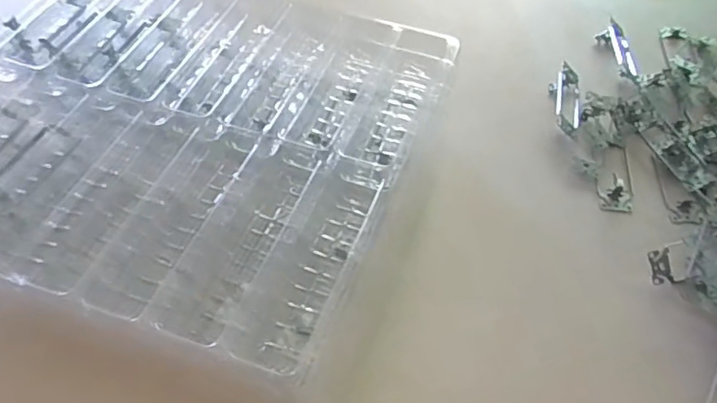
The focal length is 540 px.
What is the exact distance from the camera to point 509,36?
28.00 inches

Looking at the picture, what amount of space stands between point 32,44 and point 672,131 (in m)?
0.665

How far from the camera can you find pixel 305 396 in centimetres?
43.4

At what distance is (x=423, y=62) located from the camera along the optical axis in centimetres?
51.0

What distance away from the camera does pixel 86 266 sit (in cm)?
39.4

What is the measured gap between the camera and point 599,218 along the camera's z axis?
1.764 feet

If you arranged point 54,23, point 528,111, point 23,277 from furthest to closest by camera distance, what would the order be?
point 528,111 > point 54,23 > point 23,277

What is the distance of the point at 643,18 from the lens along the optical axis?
2.324ft

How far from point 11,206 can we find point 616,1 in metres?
0.752

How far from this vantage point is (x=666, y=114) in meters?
0.580

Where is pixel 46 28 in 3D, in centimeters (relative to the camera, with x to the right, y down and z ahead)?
(-29.7, -16.5, 53.2)

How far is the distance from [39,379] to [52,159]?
0.582ft

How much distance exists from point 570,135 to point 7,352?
57.7 cm

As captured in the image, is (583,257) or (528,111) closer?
(583,257)

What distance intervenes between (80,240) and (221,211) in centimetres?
10.3

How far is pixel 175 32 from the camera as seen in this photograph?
536 millimetres

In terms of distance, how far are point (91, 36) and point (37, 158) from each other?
0.462 feet

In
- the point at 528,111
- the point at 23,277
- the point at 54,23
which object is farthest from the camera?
the point at 528,111

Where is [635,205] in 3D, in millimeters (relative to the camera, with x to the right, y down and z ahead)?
(288, 4, 541)

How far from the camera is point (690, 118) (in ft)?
1.964

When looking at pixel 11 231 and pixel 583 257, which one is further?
pixel 583 257

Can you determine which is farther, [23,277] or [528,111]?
[528,111]

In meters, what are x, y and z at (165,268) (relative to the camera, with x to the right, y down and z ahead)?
(-0.138, 0.048, 0.393)
